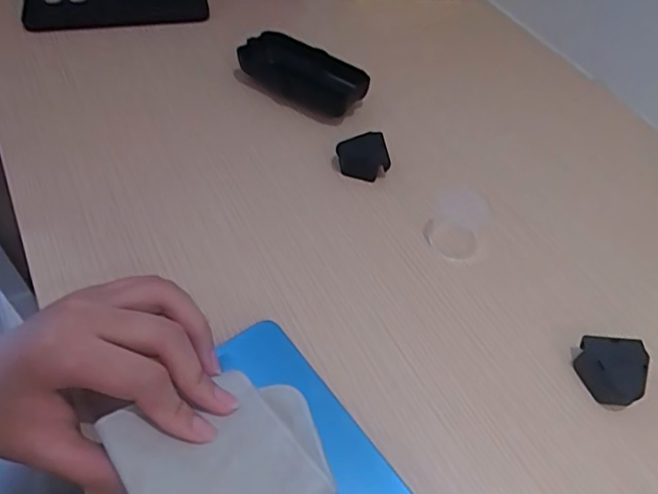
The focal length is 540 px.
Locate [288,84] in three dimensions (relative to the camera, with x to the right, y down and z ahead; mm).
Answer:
(-34, -139, 460)

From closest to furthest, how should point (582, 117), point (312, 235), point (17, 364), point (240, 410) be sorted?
point (17, 364), point (240, 410), point (312, 235), point (582, 117)

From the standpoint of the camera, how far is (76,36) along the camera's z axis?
48.9cm

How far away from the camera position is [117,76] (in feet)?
1.554

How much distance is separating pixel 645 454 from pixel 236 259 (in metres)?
0.262

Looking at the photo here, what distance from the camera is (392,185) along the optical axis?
403mm

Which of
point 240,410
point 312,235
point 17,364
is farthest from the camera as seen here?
point 312,235

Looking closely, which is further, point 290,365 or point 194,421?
point 290,365

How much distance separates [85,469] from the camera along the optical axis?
0.250 meters

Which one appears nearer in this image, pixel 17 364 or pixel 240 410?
pixel 17 364

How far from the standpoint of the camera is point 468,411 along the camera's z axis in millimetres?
296

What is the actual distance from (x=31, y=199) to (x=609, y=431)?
39.1cm

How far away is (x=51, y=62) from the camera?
47.9 centimetres

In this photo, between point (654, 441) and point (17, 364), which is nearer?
point (17, 364)

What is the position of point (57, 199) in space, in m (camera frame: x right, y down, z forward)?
(-0.185, -0.032, 0.374)

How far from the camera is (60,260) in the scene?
0.346 meters

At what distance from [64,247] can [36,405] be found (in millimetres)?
135

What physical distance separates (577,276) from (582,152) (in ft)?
0.396

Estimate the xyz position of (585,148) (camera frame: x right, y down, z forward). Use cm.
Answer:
(20.4, -7.8, 42.1)

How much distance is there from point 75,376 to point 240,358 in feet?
0.285

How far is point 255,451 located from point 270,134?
0.253 meters

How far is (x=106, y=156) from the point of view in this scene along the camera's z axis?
0.411 meters

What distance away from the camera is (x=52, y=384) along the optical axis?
0.240 m
